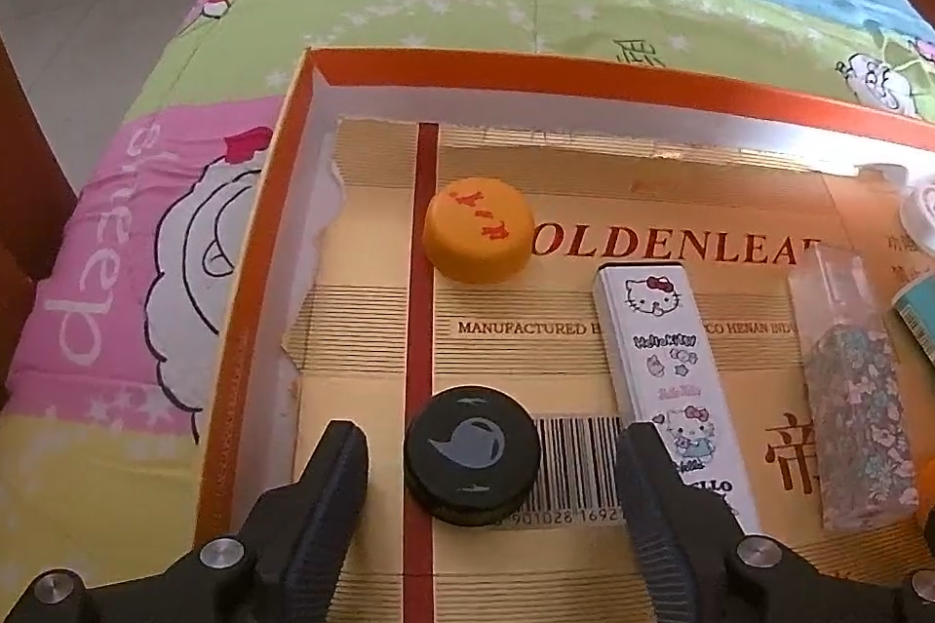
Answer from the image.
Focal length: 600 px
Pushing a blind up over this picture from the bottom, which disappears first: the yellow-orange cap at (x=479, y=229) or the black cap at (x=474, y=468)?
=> the black cap
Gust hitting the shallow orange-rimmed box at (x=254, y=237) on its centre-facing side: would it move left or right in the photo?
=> left
